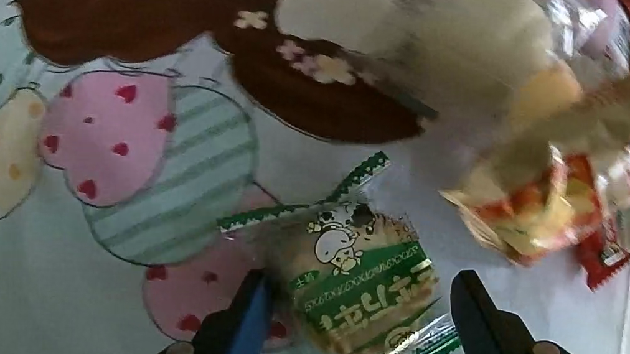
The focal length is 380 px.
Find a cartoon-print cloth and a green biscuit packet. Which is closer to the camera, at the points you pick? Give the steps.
Cartoon-print cloth: at (130, 68), depth ≈ 13.3 cm
Green biscuit packet: at (348, 262), depth ≈ 11.2 cm
Comparison: 11.2 < 13.3
Answer: green biscuit packet
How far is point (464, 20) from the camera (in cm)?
12.1
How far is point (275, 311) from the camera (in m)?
0.121
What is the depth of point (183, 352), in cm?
7.3
